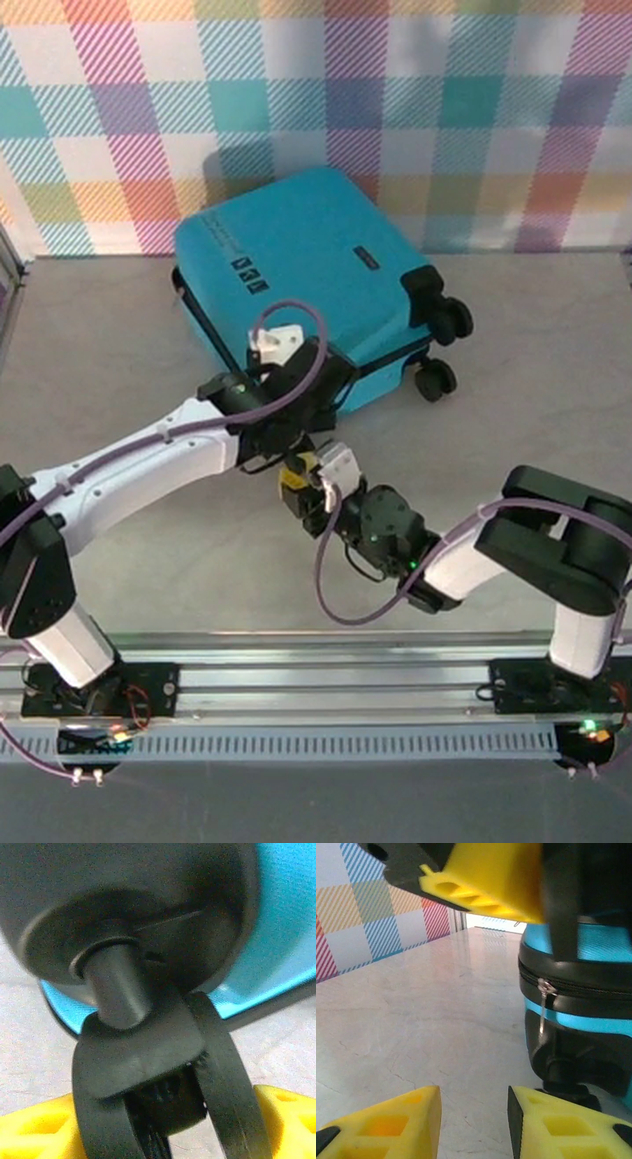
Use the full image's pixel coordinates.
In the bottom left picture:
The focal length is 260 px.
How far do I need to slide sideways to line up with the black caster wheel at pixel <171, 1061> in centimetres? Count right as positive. -0.3
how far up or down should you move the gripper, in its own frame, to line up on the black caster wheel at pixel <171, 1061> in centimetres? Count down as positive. -3.4
